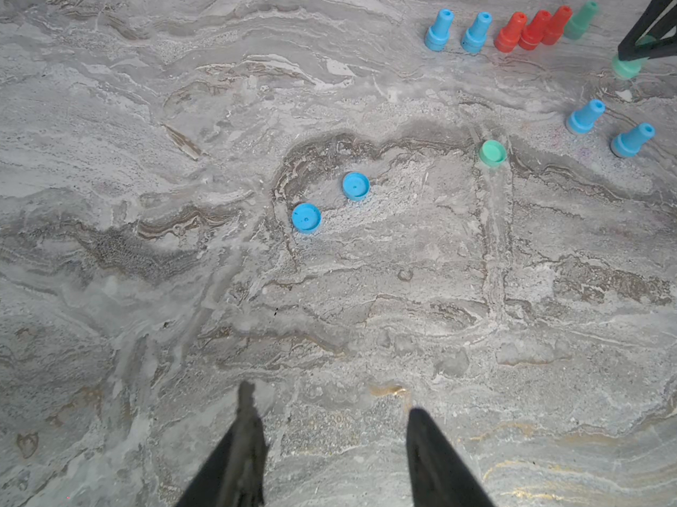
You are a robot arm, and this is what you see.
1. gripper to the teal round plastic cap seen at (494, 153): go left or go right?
Right.
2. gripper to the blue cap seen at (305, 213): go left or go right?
Left.
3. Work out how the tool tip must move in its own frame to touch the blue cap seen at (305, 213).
Left by 2.7 cm, down by 5.0 cm, forward by 23.7 cm.
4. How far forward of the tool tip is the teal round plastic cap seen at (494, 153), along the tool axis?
31.0 cm.
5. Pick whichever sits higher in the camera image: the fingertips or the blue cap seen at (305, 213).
The blue cap seen at (305, 213).
